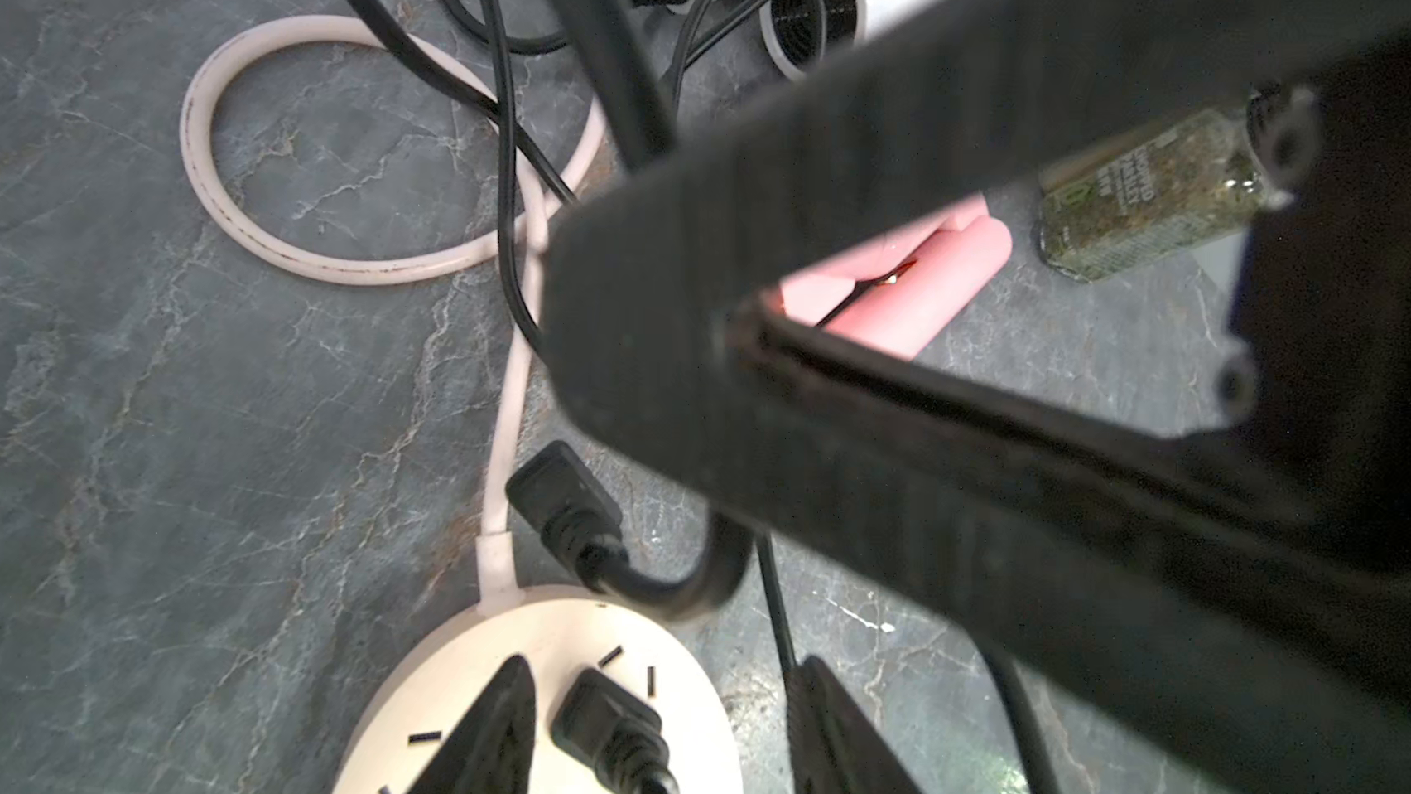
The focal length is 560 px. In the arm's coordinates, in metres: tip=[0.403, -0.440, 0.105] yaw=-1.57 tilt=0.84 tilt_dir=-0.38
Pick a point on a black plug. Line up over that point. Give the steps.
Black plug: pixel (609, 721)
Going straight down, the gripper lands at: (575, 624)
Error right in the picture ≈ 0.006 m
Error up in the picture ≈ -0.019 m
Picture right, in the arm's axes = (cos(yaw), sin(yaw)) = (cos(-1.57), sin(-1.57)) = (0.001, -1.000)
Picture up, in the arm's axes = (-sin(yaw), cos(yaw)) = (1.000, 0.001)
Move = error right × picture right + error up × picture up = 0.006 × (0.001, -1.000) + (-0.019) × (1.000, 0.001) = (-0.019, -0.006) m
Target = tip + move = (0.403, -0.440) + (-0.019, -0.006) = (0.384, -0.446) m
Distance to move = √((-0.019)² + (-0.006)²) = 0.01992 m
Lined up already (within 0.02 m)? 0.01992 < 0.02, so yes
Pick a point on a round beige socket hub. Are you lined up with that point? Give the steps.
Round beige socket hub: pixel (445, 691)
Going straight down, the gripper lands at: (575, 624)
Error right in the picture ≈ -0.033 m
Error up in the picture ≈ -0.013 m
Picture right, in the arm's axes = (cos(yaw), sin(yaw)) = (cos(-1.57), sin(-1.57)) = (0.001, -1.000)
Picture up, in the arm's axes = (-sin(yaw), cos(yaw)) = (1.000, 0.001)
Move = error right × picture right + error up × picture up = -0.033 × (0.001, -1.000) + (-0.013) × (1.000, 0.001) = (-0.013, 0.033) m
Target = tip + move = (0.403, -0.440) + (-0.013, 0.033) = (0.390, -0.407) m
Distance to move = √((-0.013)² + 0.033²) = 0.035 m
Lined up (within 0.02 m)? 0.035 ≥ 0.02, so no
